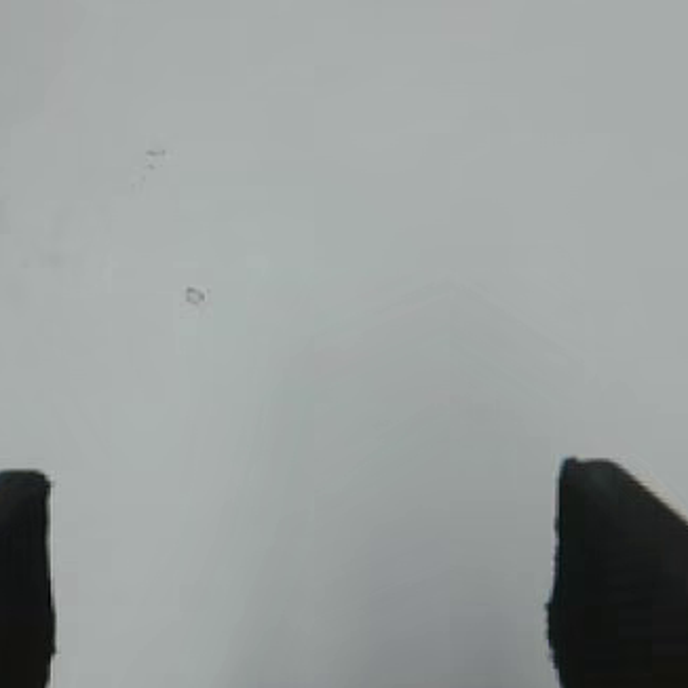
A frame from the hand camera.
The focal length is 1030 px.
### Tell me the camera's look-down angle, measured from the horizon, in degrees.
54

